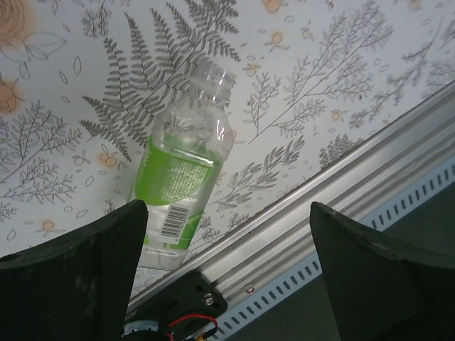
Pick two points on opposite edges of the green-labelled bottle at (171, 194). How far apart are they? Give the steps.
True size: about 16.9 cm
Edge pixels: (146, 267), (217, 67)
Apparent size = sqrt((217 - 146)^2 + (267 - 67)^2) = 212 px
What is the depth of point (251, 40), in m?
0.226
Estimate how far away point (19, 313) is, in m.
0.061
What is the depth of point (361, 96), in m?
0.273
